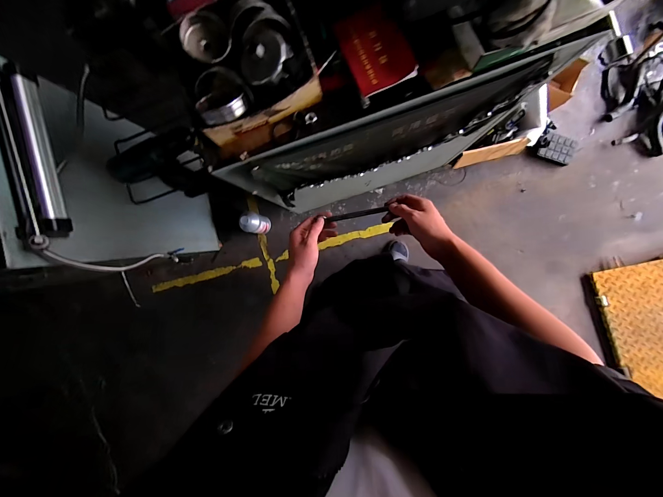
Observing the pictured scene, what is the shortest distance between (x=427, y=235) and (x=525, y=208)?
4.171 ft

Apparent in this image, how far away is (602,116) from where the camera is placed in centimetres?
137.4

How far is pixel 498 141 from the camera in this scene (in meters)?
1.22

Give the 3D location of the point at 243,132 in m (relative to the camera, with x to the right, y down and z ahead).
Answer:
(-0.153, -0.202, 0.487)

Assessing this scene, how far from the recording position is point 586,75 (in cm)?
137.1

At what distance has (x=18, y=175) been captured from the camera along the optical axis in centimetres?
56.3

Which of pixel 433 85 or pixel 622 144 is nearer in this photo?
pixel 433 85

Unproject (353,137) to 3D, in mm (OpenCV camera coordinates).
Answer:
(41, -208, 525)

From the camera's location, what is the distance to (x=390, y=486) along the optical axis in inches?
6.88

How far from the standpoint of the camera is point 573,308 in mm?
1388

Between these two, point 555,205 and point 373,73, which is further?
point 555,205

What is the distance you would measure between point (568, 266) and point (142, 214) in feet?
6.06

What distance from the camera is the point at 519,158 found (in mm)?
1366

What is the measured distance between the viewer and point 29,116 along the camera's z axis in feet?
1.89

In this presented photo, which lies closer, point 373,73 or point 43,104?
point 373,73

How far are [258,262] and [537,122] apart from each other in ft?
4.70

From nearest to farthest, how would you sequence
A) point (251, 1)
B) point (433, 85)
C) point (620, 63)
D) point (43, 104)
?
point (251, 1), point (433, 85), point (43, 104), point (620, 63)

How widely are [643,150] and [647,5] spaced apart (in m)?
0.72

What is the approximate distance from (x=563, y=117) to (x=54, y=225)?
1983 mm

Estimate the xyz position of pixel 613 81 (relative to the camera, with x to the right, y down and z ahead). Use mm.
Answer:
(1371, -814, 1363)

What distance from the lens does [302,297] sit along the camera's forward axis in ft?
1.68

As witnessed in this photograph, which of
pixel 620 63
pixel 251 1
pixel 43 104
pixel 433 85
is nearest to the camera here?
pixel 251 1

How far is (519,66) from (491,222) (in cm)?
110.4
